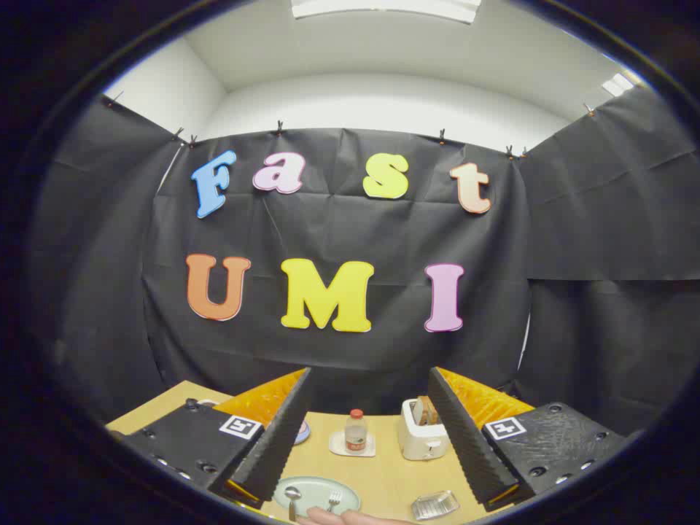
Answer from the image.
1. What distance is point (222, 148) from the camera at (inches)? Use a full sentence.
From the viewpoint of this photo, point (222, 148) is 39.5 inches away.
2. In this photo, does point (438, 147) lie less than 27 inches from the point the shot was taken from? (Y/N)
N
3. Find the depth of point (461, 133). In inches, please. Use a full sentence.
The z-distance from the camera to point (461, 133) is 40.3 inches.
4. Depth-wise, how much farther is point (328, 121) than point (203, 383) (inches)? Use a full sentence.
Point (328, 121) is more remote from the camera than point (203, 383) by 10.4 inches.
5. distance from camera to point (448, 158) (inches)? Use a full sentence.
The photo places point (448, 158) at a depth of 38.9 inches.
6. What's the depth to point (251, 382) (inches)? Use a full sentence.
The distance from the camera to point (251, 382) is 32.2 inches.
